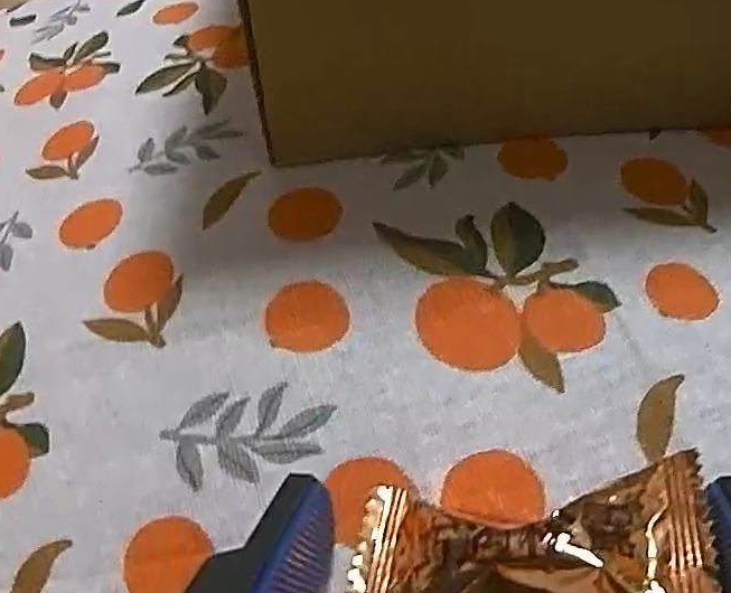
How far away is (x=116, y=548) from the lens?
0.418 ft

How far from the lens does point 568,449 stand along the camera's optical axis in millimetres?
132

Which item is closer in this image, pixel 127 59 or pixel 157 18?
pixel 127 59

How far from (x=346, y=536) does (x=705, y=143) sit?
0.16m

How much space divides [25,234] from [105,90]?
75 millimetres

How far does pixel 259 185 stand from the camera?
0.20 meters

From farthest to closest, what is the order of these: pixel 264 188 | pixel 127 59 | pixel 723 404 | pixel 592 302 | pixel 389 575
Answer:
pixel 127 59 → pixel 264 188 → pixel 592 302 → pixel 723 404 → pixel 389 575

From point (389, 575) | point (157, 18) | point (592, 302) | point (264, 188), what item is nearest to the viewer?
point (389, 575)

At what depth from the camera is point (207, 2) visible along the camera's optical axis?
282 millimetres

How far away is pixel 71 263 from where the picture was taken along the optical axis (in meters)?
0.18

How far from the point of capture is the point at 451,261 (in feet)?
0.55

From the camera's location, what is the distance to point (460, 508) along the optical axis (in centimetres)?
12.7

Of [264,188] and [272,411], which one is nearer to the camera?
[272,411]

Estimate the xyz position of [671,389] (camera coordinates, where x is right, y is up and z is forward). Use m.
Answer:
(0.066, -0.021, 0.138)

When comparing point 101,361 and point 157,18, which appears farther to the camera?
point 157,18

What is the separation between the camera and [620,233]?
171 mm

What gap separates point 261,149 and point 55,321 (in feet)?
0.26

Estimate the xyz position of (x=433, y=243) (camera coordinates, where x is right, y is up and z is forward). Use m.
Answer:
(0.017, 0.013, 0.173)

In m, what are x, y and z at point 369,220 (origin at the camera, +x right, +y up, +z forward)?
(0.001, 0.020, 0.180)

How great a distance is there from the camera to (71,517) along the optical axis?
13.3 cm

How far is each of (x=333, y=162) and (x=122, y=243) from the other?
6.5 centimetres

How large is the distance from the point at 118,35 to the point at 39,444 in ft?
0.64

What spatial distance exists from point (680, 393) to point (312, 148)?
11.9cm
